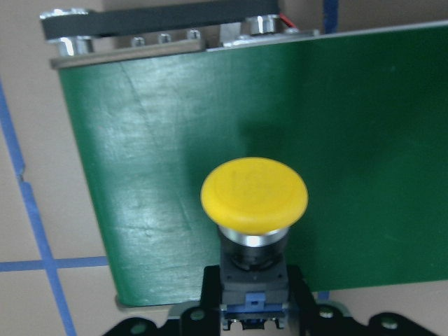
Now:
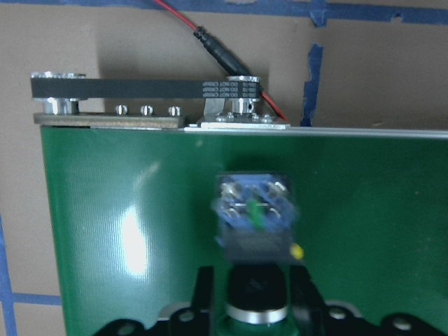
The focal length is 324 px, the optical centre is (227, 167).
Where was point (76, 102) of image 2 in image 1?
[91, 40]
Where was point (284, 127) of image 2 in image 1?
[312, 34]
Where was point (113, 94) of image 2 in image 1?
[127, 28]
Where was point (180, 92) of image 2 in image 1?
[196, 15]
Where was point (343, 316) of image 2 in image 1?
on the gripper
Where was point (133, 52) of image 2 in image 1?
out of view
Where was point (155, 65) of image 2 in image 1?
[162, 1]
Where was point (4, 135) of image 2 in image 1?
[20, 101]
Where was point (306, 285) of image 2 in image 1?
on the gripper
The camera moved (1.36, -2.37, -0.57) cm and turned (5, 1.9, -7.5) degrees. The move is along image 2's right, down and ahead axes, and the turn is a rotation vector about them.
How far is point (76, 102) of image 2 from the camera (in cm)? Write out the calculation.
Same point in image 1: (91, 40)
Lens distortion: small
Without the rotation = (91, 40) rotated by (-5, -1.9, 7.5) degrees = (99, 53)
Parallax in y = 53 - 102 = -49 px
Pixels from centre = 53 - 167 = -114 px
Depth = (focal length · move down - pixels from centre · move ahead) / parallax = (324 · (-2.37) - (-114) · (-0.57)) / (-49) = (-767.88 - 64.98) / (-49) = -832.86 / (-49) = 17.0 cm
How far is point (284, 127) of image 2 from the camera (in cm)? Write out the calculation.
Same point in image 1: (312, 34)
Lens distortion: small
Without the rotation = (312, 34) rotated by (-5, -1.9, 7.5) degrees = (312, 78)
Parallax in y = 78 - 127 = -49 px
Pixels from centre = 78 - 167 = -89 px
Depth = (focal length · move down - pixels from centre · move ahead) / parallax = (324 · (-2.37) - (-89) · (-0.57)) / (-49) = (-767.88 - 50.73) / (-49) = -818.61 / (-49) = 16.7 cm
